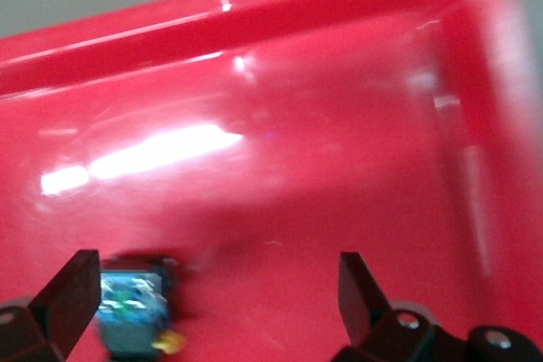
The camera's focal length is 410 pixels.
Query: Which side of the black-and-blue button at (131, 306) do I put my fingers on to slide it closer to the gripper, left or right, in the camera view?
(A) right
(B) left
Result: (B)
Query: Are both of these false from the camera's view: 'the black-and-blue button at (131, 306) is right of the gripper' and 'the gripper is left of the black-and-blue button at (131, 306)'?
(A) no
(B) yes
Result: (B)
